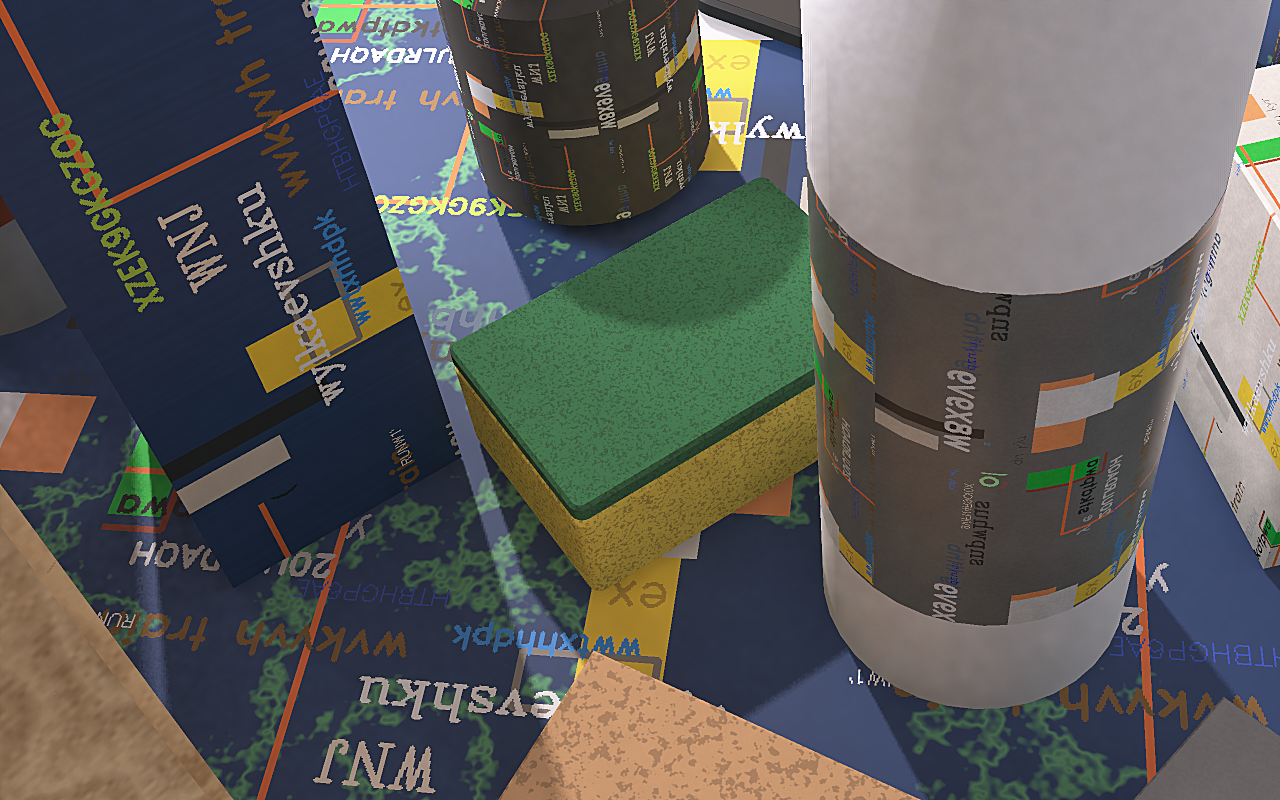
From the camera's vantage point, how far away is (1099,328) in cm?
27.6

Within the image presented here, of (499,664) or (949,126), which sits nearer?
(949,126)

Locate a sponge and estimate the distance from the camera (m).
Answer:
(655, 383), 0.406 m

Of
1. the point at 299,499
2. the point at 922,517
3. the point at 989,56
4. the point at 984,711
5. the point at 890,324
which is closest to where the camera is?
the point at 989,56

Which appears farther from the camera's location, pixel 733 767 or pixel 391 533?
pixel 391 533

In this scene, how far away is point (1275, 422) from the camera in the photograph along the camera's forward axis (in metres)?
0.372

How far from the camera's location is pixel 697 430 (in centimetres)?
39.5

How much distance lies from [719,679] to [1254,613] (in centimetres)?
13.3

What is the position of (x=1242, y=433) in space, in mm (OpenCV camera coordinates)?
(149, 8, 392)

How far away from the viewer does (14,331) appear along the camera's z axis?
0.500 meters

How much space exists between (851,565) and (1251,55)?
0.516 feet

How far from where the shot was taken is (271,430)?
398mm

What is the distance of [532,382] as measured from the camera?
0.411m

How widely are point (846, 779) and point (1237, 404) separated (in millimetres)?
141

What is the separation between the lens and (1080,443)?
302 millimetres

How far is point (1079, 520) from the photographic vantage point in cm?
32.4

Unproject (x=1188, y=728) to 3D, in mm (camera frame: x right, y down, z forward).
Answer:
(130, 78, 375)

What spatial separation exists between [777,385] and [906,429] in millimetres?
96
